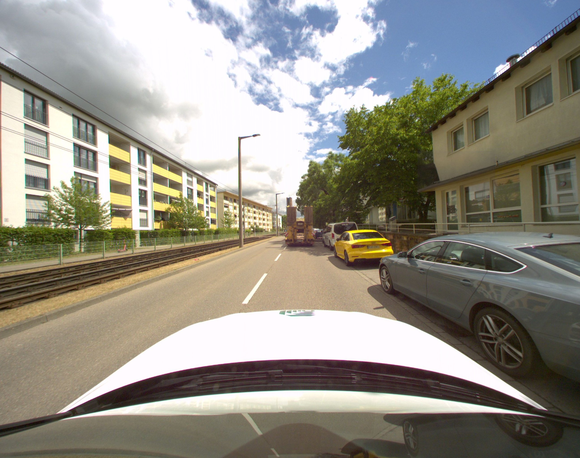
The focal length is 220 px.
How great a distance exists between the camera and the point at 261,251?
48.5 ft

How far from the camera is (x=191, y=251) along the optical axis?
16782 mm

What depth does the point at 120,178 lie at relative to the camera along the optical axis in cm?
2588

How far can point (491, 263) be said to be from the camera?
8.38 ft

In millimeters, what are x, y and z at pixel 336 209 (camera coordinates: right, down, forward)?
(5388, -2302, 27295)

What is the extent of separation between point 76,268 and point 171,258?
4.35m

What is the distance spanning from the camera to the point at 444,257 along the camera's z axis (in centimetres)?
333

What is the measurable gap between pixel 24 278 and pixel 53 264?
3010mm

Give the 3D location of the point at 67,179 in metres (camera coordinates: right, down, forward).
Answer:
(-20.79, -4.41, 19.94)

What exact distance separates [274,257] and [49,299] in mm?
8001

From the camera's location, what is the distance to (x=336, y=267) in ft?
27.8

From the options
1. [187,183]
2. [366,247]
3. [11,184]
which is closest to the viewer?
[366,247]

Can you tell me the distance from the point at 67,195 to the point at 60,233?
5998mm

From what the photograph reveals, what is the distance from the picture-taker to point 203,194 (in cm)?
4812

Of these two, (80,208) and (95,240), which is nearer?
(80,208)

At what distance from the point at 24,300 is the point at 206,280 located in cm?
420

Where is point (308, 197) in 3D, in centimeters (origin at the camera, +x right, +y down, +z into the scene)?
(197, -403, 2927)

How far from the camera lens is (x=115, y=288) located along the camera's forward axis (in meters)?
5.87

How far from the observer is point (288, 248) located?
680 inches

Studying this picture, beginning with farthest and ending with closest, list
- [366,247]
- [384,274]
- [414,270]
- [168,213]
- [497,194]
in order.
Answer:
[168,213], [497,194], [366,247], [384,274], [414,270]

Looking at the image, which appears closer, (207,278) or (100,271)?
(207,278)

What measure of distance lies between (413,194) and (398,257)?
14617mm

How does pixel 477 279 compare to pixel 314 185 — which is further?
pixel 314 185
